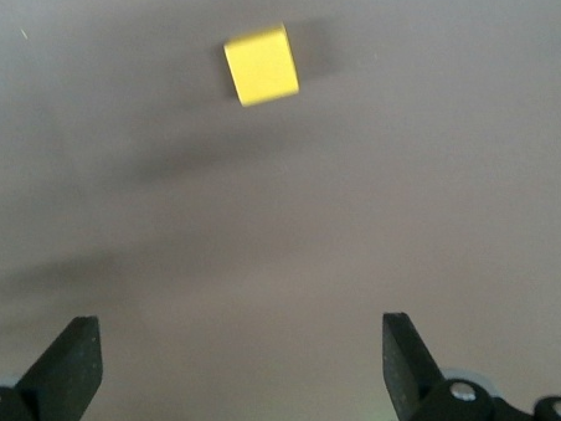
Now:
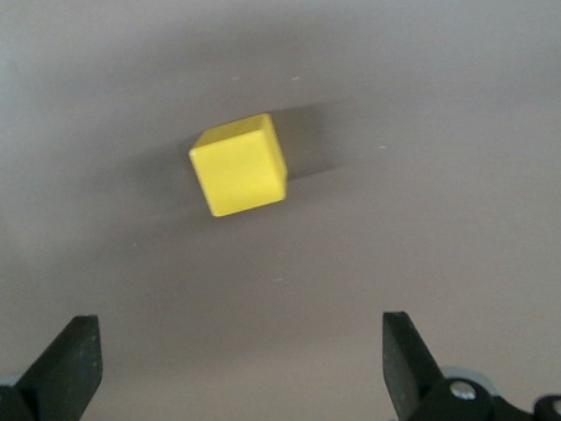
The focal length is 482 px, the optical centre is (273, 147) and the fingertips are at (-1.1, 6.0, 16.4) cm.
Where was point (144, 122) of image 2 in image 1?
[179, 28]
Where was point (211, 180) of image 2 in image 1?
[241, 73]
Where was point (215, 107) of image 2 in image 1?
[239, 18]
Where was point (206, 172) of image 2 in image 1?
[237, 65]
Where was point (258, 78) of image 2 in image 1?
out of view
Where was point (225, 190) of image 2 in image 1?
[250, 84]
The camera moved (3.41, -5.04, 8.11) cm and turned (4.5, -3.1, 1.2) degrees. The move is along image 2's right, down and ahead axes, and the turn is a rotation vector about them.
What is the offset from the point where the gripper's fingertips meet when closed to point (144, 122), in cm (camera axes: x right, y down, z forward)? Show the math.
Same point in image 1: (179, 28)
Lens distortion: small
Without the rotation = (179, 28) rotated by (-4.5, 3.1, -1.2) degrees = (205, 70)
Parallax in x = 205 - 144 = 61 px
Pixels from centre = 205 - 273 = -68 px
Depth = (focal length * move right - pixels from centre * move ahead) / parallax = (482 * 3.41 - (-68) * 8.11) / 61 = (1643.62 - (-551.48)) / 61 = 2195.1 / 61 = 36.0 cm
Right of the camera = (x - centre x) * depth / focal length = (144 - 273) * 36.0 / 482 = -9.6 cm
Down from the camera = (y - centre y) * depth / focal length = (122 - 147) * 36.0 / 482 = -1.9 cm
From the fingertips = (right, down, depth) - fingertips = (-9.6, -1.9, 36.0) - (-1.1, 6.0, 16.4) = (-8.5, -7.9, 19.6) cm
Is that point where the fingertips would close? no
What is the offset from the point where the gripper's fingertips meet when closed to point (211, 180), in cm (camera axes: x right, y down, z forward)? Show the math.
Same point in image 1: (241, 73)
Lens distortion: small
Without the rotation = (241, 73) rotated by (-4.5, 3.1, -1.2) degrees = (266, 112)
Parallax in y = 112 - 180 = -68 px
Pixels from centre = 112 - 147 = -35 px
Depth = (focal length * move down - pixels from centre * move ahead) / parallax = (482 * (-5.04) - (-35) * 8.11) / (-68) = (-2429.28 - (-283.85)) / (-68) = -2145.43 / (-68) = 31.6 cm
Right of the camera = (x - centre x) * depth / focal length = (211 - 273) * 31.6 / 482 = -4.1 cm
Down from the camera = (y - centre y) * depth / focal length = (180 - 147) * 31.6 / 482 = 2.2 cm
From the fingertips = (right, down, depth) - fingertips = (-4.1, 2.2, 31.6) - (-1.1, 6.0, 16.4) = (-3.0, -3.8, 15.2) cm
Is that point where the fingertips would close? no
